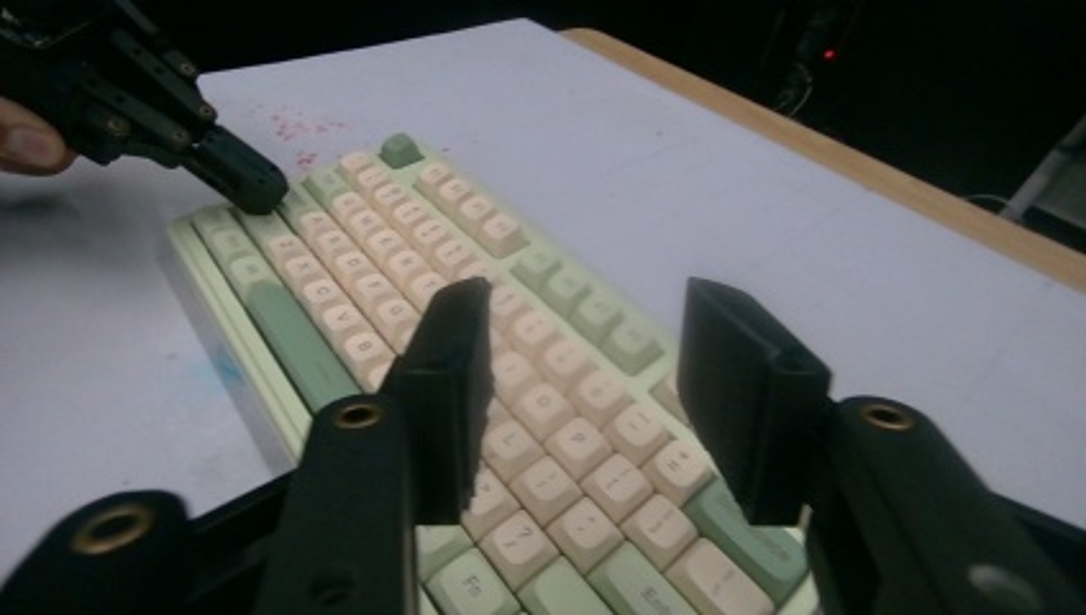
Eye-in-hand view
One of the keys is roughly 1.7 centimeters across.
